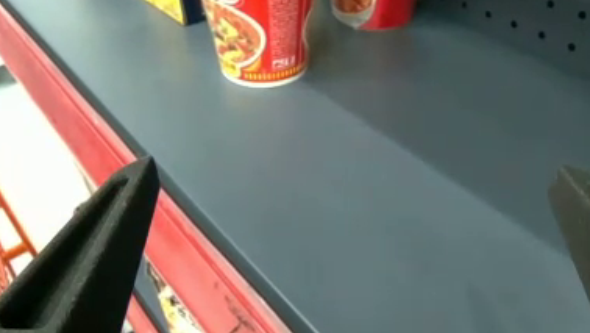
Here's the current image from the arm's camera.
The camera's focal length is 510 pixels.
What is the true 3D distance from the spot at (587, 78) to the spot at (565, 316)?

7.5 inches

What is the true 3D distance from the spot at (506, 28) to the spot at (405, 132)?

5.4 inches

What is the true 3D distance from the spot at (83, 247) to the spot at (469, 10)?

14.5 inches

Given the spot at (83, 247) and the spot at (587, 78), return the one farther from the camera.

the spot at (587, 78)

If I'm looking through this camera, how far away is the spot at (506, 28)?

14.6 inches

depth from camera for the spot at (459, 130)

11.9 inches

